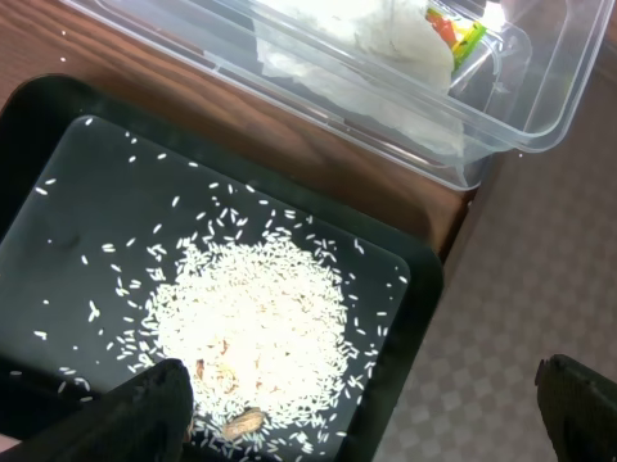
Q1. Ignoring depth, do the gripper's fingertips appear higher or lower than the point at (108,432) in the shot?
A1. higher

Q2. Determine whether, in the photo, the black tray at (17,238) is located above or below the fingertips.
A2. above

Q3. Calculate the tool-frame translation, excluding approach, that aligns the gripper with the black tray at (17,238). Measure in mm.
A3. left 214 mm; down 45 mm

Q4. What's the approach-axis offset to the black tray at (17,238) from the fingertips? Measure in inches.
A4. 6.2 in

